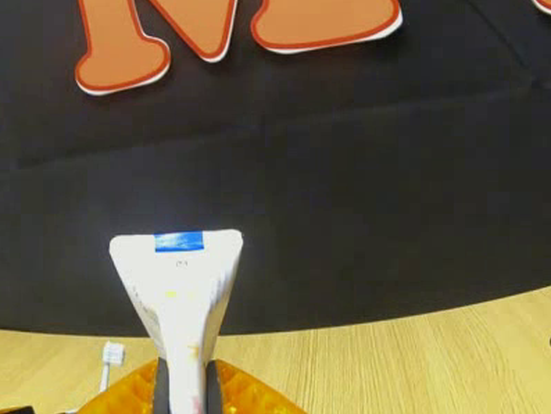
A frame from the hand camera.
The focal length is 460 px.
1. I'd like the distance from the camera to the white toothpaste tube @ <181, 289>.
0.140 m
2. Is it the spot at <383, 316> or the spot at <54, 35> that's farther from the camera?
The spot at <383, 316>
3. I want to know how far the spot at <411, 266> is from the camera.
0.480 m
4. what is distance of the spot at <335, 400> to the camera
0.389 m
